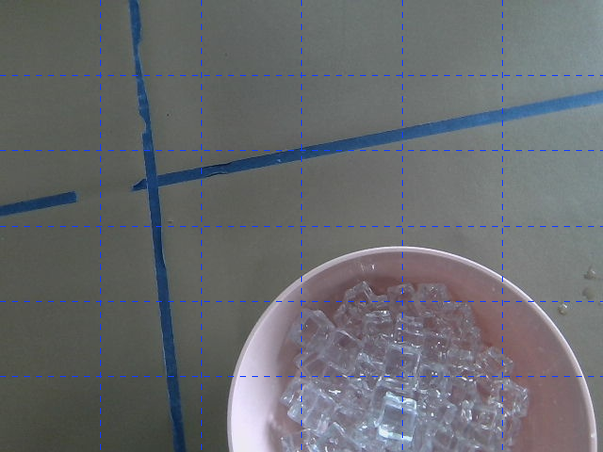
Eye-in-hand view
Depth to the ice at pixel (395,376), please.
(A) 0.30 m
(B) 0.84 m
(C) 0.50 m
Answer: A
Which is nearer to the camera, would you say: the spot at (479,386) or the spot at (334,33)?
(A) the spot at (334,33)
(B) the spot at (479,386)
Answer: B
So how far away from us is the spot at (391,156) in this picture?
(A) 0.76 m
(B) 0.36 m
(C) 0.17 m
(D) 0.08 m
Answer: B
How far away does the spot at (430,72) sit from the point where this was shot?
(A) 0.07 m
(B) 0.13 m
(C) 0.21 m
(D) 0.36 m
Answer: D
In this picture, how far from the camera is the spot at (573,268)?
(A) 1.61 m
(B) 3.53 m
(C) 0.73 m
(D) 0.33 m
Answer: D
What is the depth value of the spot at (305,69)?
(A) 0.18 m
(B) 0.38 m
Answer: B
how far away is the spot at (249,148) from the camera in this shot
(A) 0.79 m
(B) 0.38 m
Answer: B
